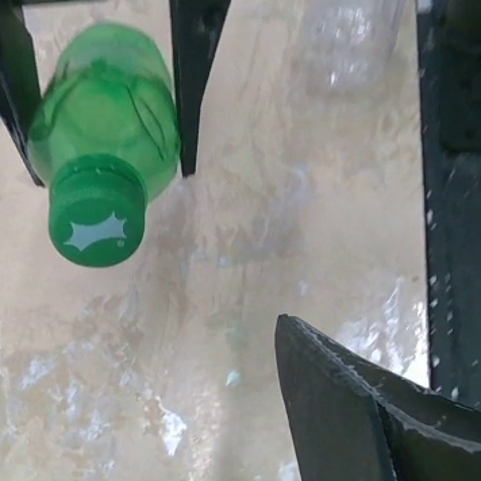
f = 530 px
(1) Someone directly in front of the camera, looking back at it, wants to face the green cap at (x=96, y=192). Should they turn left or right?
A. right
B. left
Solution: A
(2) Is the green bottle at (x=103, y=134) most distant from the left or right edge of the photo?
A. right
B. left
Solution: A
